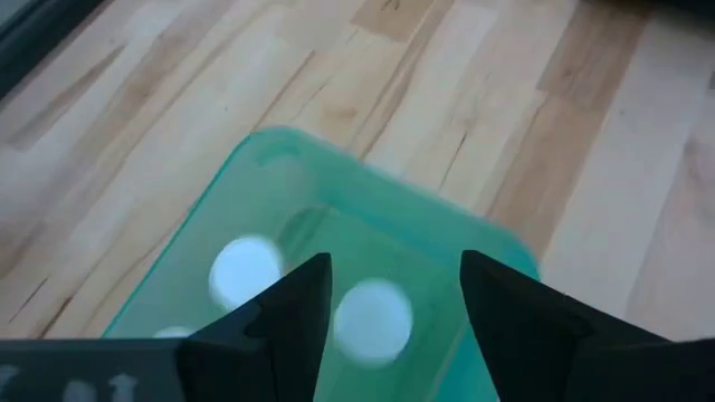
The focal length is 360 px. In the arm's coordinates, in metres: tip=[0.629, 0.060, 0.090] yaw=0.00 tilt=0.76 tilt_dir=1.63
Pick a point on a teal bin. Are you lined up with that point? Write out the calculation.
Teal bin: pixel (292, 193)
Spot straight below the gripper: (390, 306)
Offset right in the picture ≈ -0.055 m
Offset up in the picture ≈ 0.064 m
Picture right, in the arm's axes = (cos(yaw), sin(yaw)) = (cos(0.00), sin(0.00)) = (1.000, 0.000)
Picture up, in the arm's axes = (-sin(yaw), cos(yaw)) = (0.000, 1.000)
Move = offset right × picture right + offset up × picture up = -0.055 × (1.000, 0.000) + 0.064 × (0.000, 1.000) = (-0.055, 0.064) m
Target = tip + move = (0.629, 0.060) + (-0.055, 0.064) = (0.574, 0.124) m
Distance to move = √((-0.055)² + 0.064²) = 0.084 m
Lined up (within 0.02 m)? 0.084 ≥ 0.02, so no
